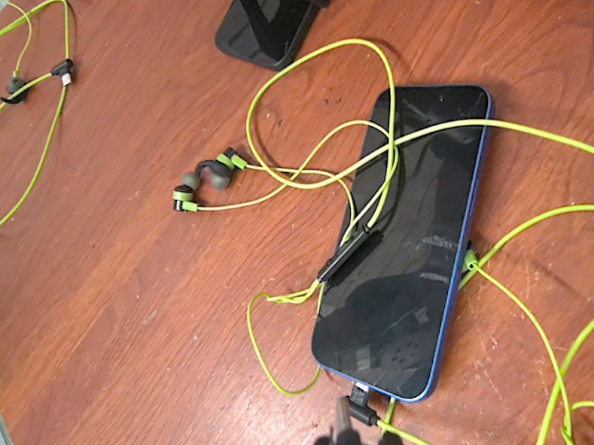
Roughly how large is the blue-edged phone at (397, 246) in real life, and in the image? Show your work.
True size: about 14.4 cm
Edge pixels: (365, 388), (434, 85)
Size in pixels = sqrt((434 - 365)^2 + (388 - 85)^2) = 311 px
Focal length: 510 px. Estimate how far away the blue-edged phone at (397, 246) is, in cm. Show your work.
Depth = focal length * true size / size in pixels = 510 * 14.4 / 311 = 23.6 cm
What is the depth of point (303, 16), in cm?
32.2
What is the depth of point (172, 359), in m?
0.299
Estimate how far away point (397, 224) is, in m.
0.252
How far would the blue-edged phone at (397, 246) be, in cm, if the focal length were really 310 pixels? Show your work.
Depth = focal length * true size / size in pixels = 310 * 14.4 / 311 = 14.4 cm
